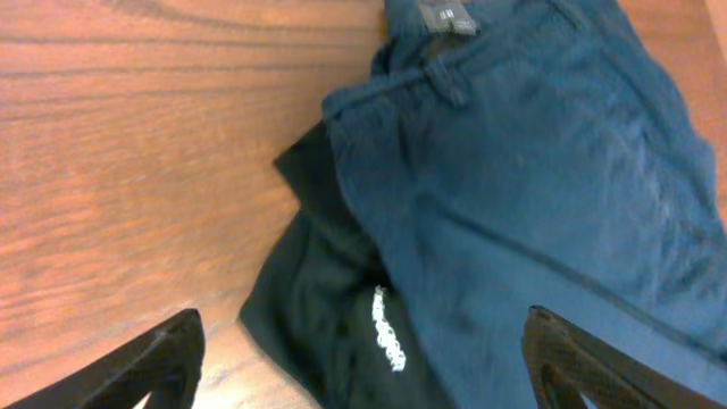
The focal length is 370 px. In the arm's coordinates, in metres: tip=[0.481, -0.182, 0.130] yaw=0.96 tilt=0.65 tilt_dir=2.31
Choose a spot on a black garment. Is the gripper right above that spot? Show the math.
Black garment: pixel (318, 307)
Going straight down, the gripper lands at: (324, 305)
Offset right in the picture ≈ -0.002 m
Offset up in the picture ≈ -0.002 m
Picture right, in the arm's axes = (cos(yaw), sin(yaw)) = (cos(0.96), sin(0.96)) = (0.574, 0.819)
Picture up, in the arm's axes = (-sin(yaw), cos(yaw)) = (-0.819, 0.574)
Move = offset right × picture right + offset up × picture up = -0.002 × (0.574, 0.819) + (-0.002) × (-0.819, 0.574) = (0.000, -0.003) m
New position = tip + move = (0.481, -0.182) + (0.000, -0.003) = (0.481, -0.185) m
Distance to move = √(0.000² + (-0.003)²) = 0.003 m
Lined up (within 0.02 m)? 0.003 < 0.02, so yes
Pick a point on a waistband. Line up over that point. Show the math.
Waistband: pixel (397, 84)
Going straight down, the gripper lands at: (324, 305)
Offset right in the picture ≈ 0.036 m
Offset up in the picture ≈ 0.125 m
Picture right, in the arm's axes = (cos(yaw), sin(yaw)) = (cos(0.96), sin(0.96)) = (0.574, 0.819)
Picture up, in the arm's axes = (-sin(yaw), cos(yaw)) = (-0.819, 0.574)
Move = offset right × picture right + offset up × picture up = 0.036 × (0.574, 0.819) + 0.125 × (-0.819, 0.574) = (-0.082, 0.101) m
New position = tip + move = (0.481, -0.182) + (-0.082, 0.101) = (0.399, -0.081) m
Distance to move = √((-0.082)² + 0.101²) = 0.130 m
Lined up before moving (within 0.02 m)? 0.130 ≥ 0.02, so no
